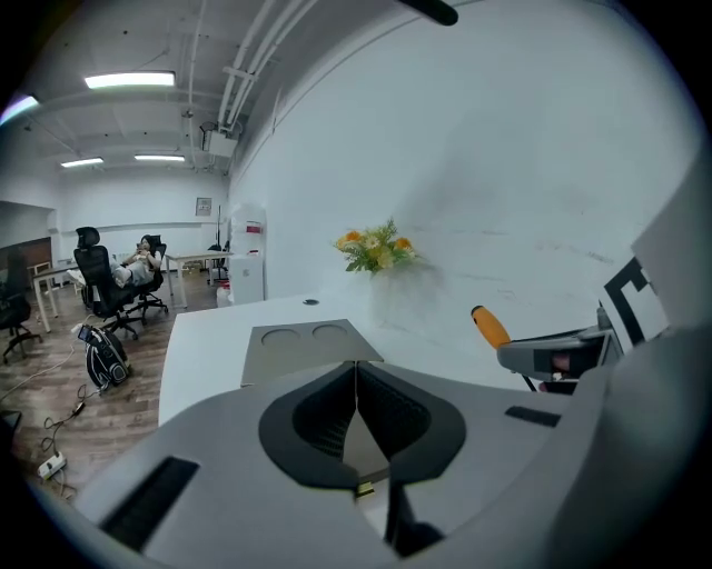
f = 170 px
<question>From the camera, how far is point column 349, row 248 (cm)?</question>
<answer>41.6 centimeters</answer>
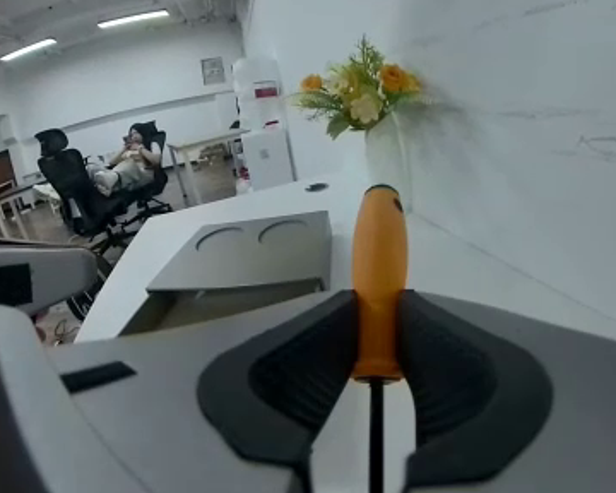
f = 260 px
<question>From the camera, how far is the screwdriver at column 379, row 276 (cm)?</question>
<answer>11.7 centimeters</answer>
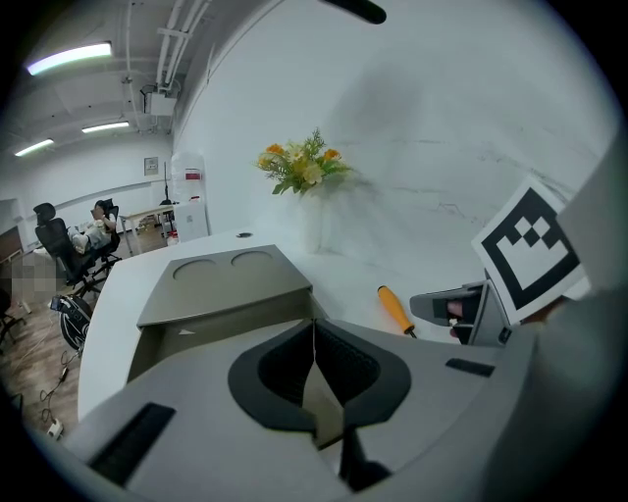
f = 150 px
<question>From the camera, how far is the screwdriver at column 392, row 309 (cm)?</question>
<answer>20.8 centimeters</answer>
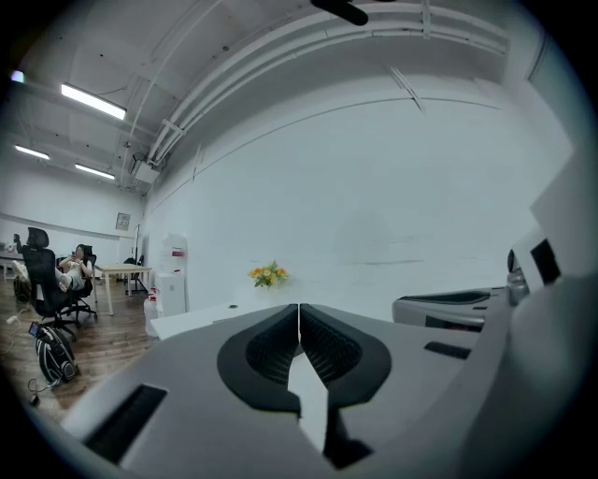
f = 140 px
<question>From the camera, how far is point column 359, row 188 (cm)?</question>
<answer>69.0 centimeters</answer>
